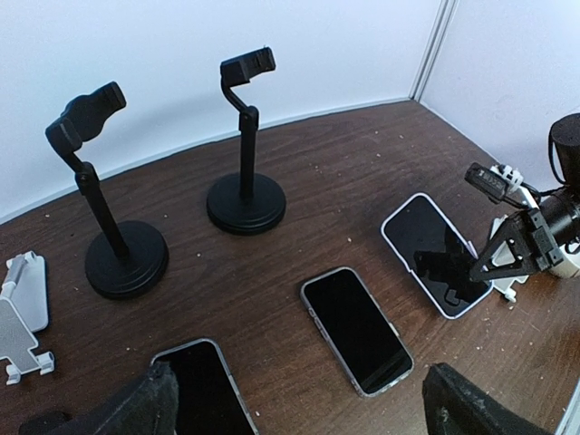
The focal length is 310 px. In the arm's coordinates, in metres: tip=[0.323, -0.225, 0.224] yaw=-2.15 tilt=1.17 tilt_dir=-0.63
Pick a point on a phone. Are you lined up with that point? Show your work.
Phone: at (369, 349)
Spot straight below the gripper: (273, 428)
Error right in the picture ≈ 0.099 m
Error up in the picture ≈ 0.085 m
Picture right, in the arm's axes = (cos(yaw), sin(yaw)) = (cos(-2.15), sin(-2.15)) = (-0.547, -0.837)
Picture up, in the arm's axes = (-sin(yaw), cos(yaw)) = (0.837, -0.547)
Move = error right × picture right + error up × picture up = 0.099 × (-0.547, -0.837) + 0.085 × (0.837, -0.547) = (0.017, -0.129) m
Goal = tip + move = (0.323, -0.225) + (0.017, -0.129) = (0.340, -0.354) m
Distance to move = √(0.017² + (-0.129)²) = 0.130 m
Lined up (within 0.02 m)? 0.130 ≥ 0.02, so no
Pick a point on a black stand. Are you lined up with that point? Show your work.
Black stand: at (246, 201)
Spot straight below the gripper: (273, 428)
Error right in the picture ≈ -0.053 m
Error up in the picture ≈ 0.277 m
Picture right, in the arm's axes = (cos(yaw), sin(yaw)) = (cos(-2.15), sin(-2.15)) = (-0.547, -0.837)
Picture up, in the arm's axes = (-sin(yaw), cos(yaw)) = (0.837, -0.547)
Move = error right × picture right + error up × picture up = -0.053 × (-0.547, -0.837) + 0.277 × (0.837, -0.547) = (0.261, -0.107) m
Goal = tip + move = (0.323, -0.225) + (0.261, -0.107) = (0.584, -0.332) m
Distance to move = √(0.261² + (-0.107)²) = 0.282 m
Lined up (within 0.02 m)? 0.282 ≥ 0.02, so no
